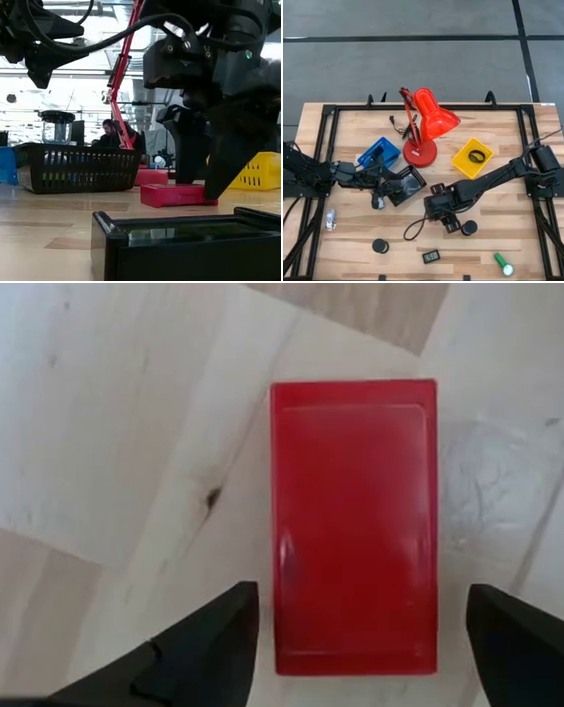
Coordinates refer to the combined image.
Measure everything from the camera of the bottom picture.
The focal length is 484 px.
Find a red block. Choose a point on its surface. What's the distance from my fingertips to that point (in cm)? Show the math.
Where the fingertips would meet: at (366, 604), depth ≈ 10.9 cm
Red block: at (354, 527), depth ≈ 9.9 cm
Ahead = object depth − fingertip depth = 9.9 − 10.9 = -1.0 cm
Right of the fingertips ≈ -0.3 cm
Down from the fingertips ≈ -1.7 cm
Straight-line distance = √(ahead² + right² + down²) = √((-1.0)² + (-0.3)² + (-1.7)²) = 2.0 cm
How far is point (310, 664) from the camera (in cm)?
10.1
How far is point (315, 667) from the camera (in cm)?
10.1
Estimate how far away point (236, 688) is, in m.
0.09
